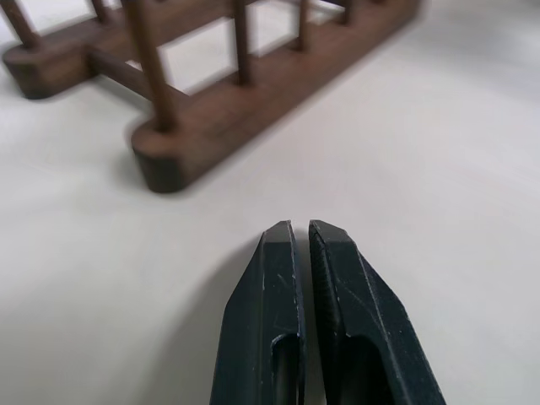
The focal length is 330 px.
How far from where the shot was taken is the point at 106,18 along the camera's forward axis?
17.0cm

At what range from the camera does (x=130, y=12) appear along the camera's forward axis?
8.4 cm

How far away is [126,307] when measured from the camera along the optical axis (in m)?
0.09

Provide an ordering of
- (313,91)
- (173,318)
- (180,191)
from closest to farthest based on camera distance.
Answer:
(173,318)
(180,191)
(313,91)

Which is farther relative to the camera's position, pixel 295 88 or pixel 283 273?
pixel 295 88

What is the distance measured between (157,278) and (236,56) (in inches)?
3.27

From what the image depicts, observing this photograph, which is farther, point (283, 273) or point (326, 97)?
point (326, 97)

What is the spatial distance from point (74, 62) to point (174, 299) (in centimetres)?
13.1

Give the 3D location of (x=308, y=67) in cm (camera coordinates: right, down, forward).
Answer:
(1.7, -5.9, 14.4)

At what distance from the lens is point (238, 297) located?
6.9 centimetres

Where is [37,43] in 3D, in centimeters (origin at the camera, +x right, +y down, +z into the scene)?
(-10.6, -7.4, 15.1)

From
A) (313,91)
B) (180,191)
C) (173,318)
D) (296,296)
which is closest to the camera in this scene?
(296,296)

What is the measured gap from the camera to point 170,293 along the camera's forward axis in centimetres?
9.4

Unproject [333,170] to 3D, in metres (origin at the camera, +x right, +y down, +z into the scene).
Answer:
(0.024, -0.013, 0.126)

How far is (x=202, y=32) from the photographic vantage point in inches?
8.03

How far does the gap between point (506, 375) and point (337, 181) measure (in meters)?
0.07

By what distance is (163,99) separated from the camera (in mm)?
104

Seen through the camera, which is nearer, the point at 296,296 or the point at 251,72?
the point at 296,296

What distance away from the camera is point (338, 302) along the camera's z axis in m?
0.07

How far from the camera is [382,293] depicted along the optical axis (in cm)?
6.8

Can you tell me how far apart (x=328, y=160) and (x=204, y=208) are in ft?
0.17

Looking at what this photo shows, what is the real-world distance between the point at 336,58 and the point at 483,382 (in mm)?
137

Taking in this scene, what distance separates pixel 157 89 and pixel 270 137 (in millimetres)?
51
